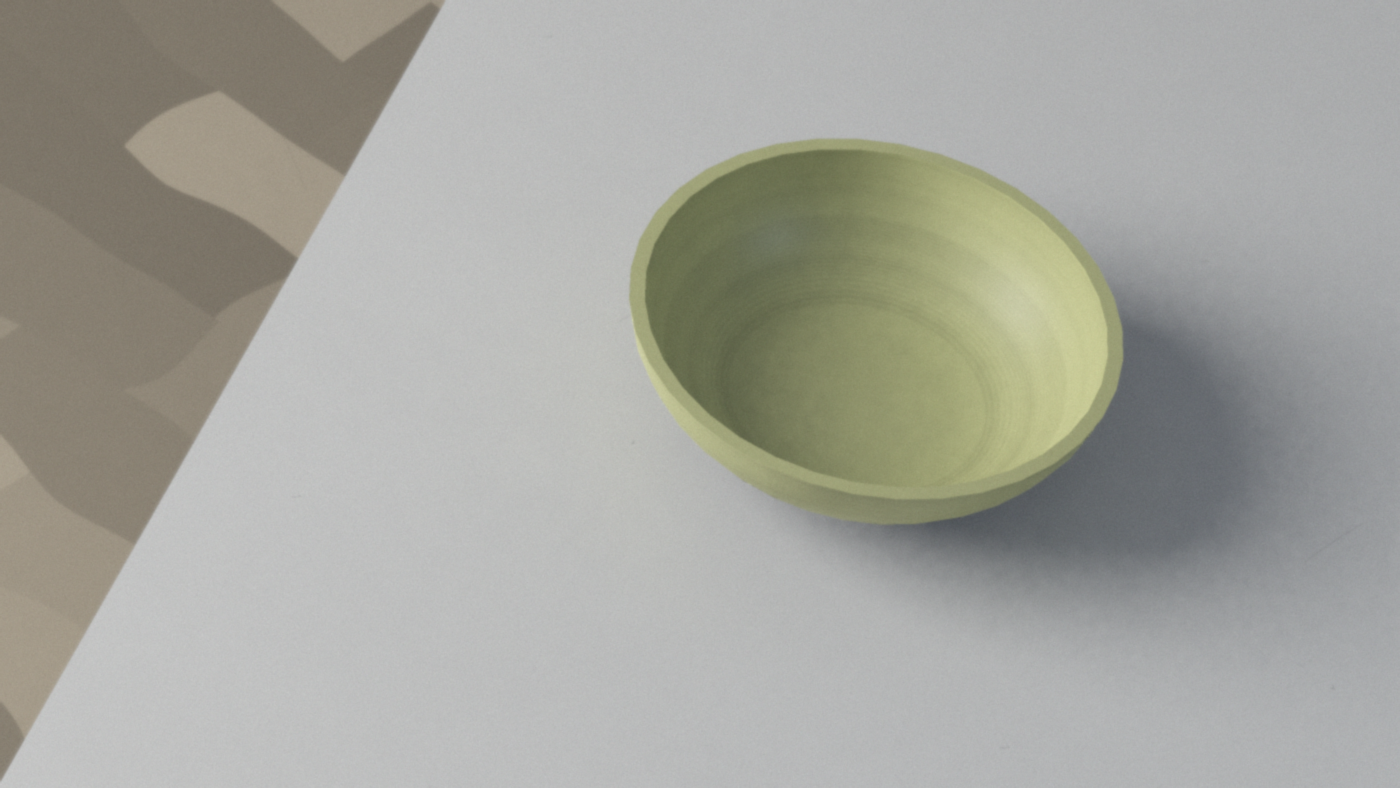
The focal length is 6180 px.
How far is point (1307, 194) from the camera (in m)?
1.251
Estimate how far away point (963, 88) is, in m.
1.258
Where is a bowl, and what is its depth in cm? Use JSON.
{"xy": [873, 329], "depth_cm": 120.1}
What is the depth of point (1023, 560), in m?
1.170
